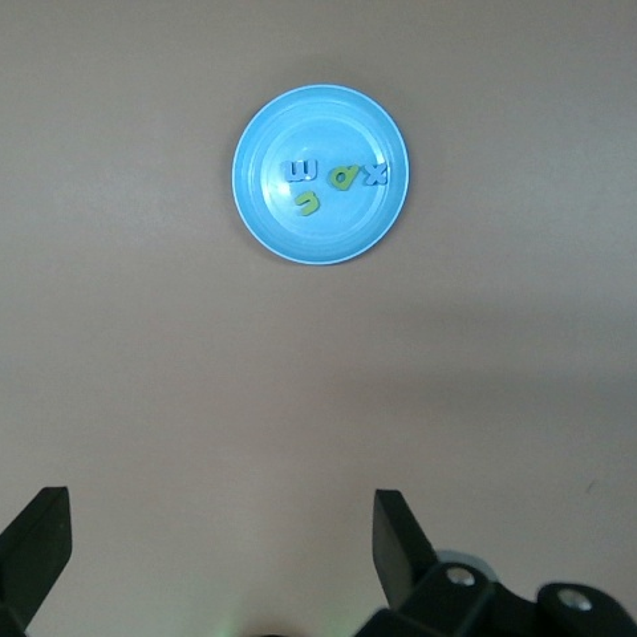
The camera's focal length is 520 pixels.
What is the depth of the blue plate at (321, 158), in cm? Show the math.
True span ≈ 19.8 cm
Edge pixels: (320, 85), (320, 263)
Span in the image = 263 - 85 = 178 px
Depth = focal length × true span / span in the image = 520 × 19.8 / 178 = 57.8 cm
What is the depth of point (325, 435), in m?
0.653
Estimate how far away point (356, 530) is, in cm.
66.8
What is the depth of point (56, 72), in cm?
61.7
